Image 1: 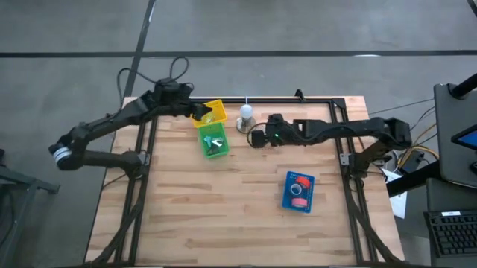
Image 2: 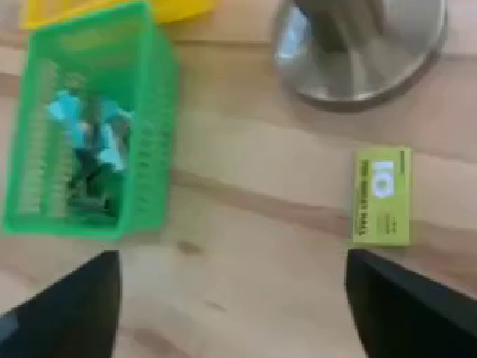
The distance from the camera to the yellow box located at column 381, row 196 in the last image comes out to 233 millimetres.
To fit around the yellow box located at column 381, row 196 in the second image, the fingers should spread 28 millimetres.
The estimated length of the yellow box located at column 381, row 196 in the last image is 53 millimetres.
